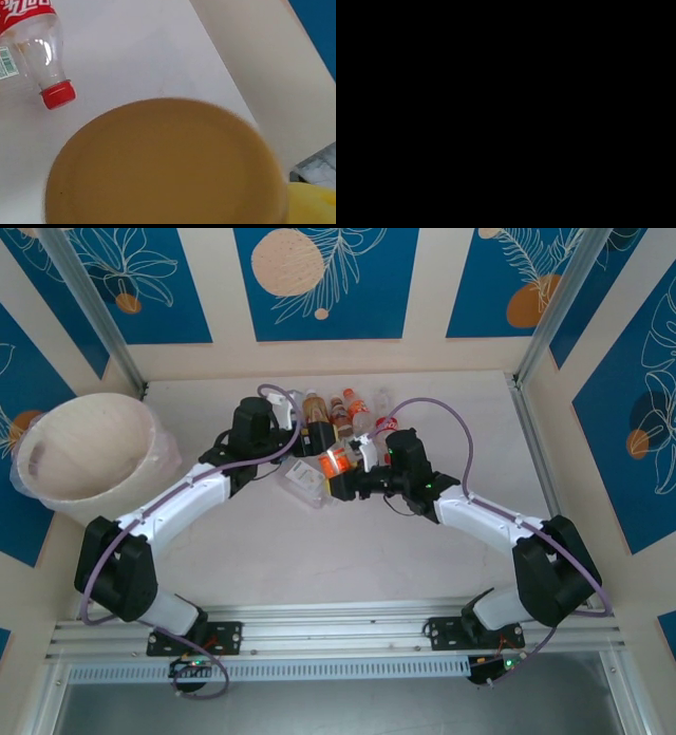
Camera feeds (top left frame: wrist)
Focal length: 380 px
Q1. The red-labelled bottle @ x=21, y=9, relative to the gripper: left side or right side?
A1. left

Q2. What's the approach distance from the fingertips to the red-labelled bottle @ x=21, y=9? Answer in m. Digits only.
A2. 0.256

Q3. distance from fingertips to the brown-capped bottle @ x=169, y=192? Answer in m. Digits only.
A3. 0.026

